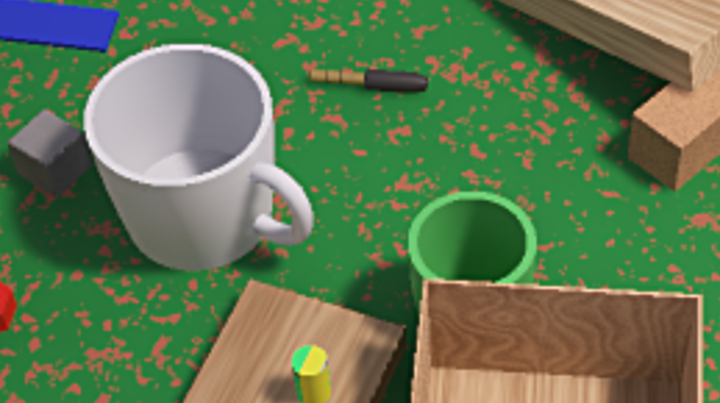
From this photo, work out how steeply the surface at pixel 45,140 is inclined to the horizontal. about 1 deg
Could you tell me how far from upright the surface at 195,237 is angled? about 6 deg
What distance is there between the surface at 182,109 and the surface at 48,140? about 68 mm
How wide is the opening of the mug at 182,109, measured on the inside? about 80 mm
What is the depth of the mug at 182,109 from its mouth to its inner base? about 68 mm
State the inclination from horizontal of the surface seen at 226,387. about 0 deg
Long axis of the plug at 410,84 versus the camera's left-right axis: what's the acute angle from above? about 8 deg
